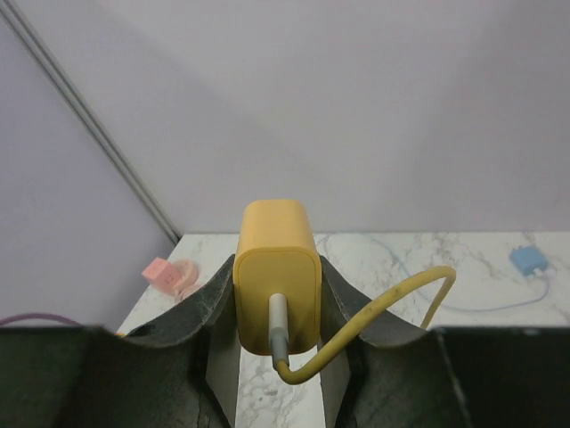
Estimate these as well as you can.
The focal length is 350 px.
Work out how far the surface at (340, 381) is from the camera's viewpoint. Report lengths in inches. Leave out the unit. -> 3.3
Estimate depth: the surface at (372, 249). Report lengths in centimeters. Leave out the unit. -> 79.6
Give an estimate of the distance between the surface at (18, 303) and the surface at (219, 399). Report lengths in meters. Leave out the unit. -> 0.854
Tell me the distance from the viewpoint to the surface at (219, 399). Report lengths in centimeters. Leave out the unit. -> 9.1
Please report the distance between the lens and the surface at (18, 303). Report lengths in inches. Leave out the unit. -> 28.8
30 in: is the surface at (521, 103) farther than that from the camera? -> Nope
